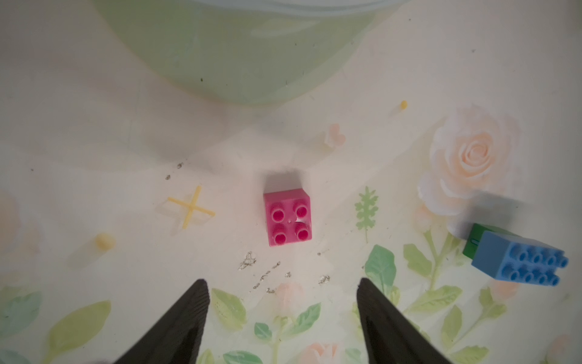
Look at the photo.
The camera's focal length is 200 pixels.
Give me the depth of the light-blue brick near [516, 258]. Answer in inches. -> Close to 6.3 inches.
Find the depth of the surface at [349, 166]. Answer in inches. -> About 6.5 inches from the camera.
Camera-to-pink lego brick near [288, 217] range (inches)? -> 5.6 inches or so.
